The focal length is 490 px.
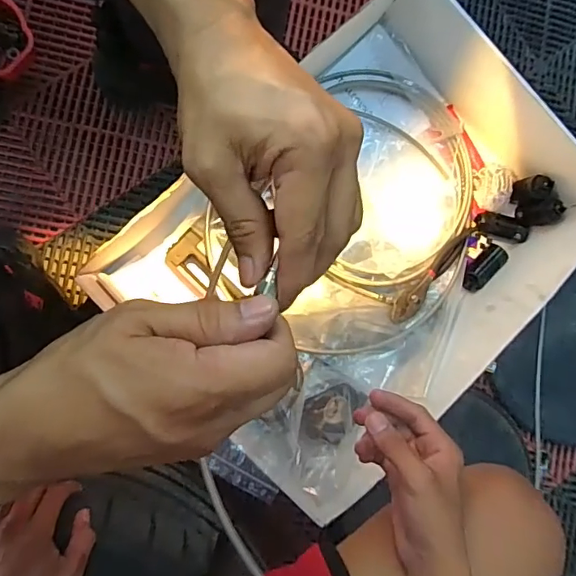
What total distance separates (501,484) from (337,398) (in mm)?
307

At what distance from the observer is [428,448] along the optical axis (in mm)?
423

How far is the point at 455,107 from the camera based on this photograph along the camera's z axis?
2.651 ft

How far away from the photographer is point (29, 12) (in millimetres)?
682

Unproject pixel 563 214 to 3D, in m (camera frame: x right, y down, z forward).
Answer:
(0.435, -0.122, 0.777)

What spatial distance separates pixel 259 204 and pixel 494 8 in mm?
838

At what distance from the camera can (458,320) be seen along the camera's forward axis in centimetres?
76.9

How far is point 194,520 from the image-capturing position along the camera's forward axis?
0.57m

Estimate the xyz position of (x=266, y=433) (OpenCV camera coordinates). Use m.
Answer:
(-0.027, 0.176, 0.632)

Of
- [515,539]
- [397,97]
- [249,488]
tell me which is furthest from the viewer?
[397,97]

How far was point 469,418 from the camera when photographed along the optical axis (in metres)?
0.81

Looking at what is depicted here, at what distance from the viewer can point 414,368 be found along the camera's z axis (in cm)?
74.2

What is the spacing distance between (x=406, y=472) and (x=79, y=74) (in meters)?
0.69

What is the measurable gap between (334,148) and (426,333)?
0.62 metres

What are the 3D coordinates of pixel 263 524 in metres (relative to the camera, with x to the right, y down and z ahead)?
(-0.036, 0.330, 0.734)

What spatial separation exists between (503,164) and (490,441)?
0.45 meters

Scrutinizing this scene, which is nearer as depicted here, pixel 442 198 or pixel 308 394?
pixel 308 394

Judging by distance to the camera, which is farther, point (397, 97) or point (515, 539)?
point (397, 97)

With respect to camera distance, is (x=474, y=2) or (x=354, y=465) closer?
(x=354, y=465)

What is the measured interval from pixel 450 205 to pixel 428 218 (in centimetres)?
4.2

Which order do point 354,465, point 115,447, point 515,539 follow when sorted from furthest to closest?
1. point 354,465
2. point 515,539
3. point 115,447

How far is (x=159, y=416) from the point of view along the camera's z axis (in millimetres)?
201

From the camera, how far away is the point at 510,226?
79.9 centimetres
